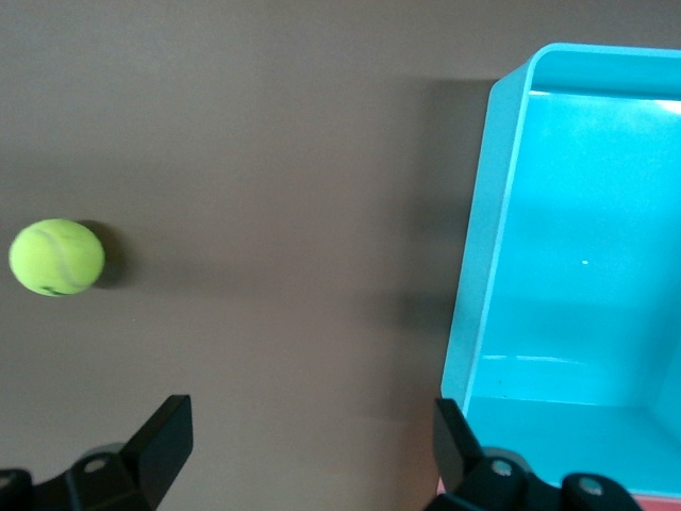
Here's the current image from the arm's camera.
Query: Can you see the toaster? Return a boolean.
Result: False
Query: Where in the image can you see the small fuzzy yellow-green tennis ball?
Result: (x=56, y=257)
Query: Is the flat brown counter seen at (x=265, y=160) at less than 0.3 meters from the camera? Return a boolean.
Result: False
